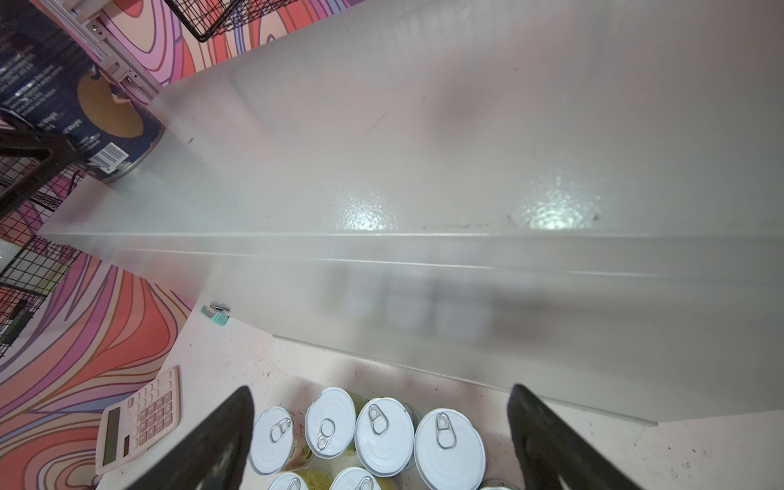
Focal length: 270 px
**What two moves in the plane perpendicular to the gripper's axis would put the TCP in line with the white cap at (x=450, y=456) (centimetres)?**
Right 8.1 cm; down 23.1 cm.

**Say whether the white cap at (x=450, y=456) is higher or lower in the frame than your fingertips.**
Lower.

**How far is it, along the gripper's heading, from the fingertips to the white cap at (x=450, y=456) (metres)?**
0.102 m.

